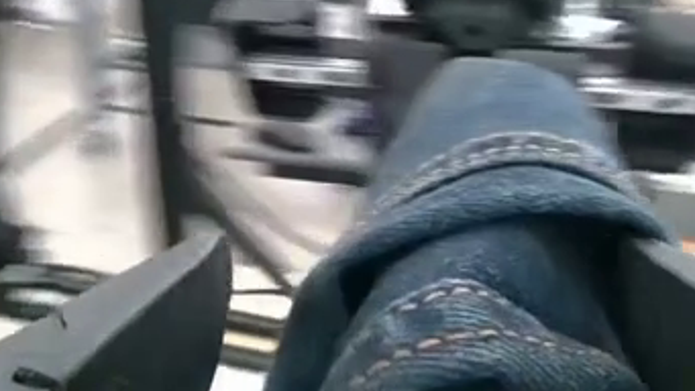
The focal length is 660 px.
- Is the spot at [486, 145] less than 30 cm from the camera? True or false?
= True
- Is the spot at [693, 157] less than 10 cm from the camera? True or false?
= False
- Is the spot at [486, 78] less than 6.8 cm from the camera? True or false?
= False
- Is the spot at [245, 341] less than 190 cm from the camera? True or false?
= True
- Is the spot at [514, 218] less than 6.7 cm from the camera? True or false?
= False
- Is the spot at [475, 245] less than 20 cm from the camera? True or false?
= True
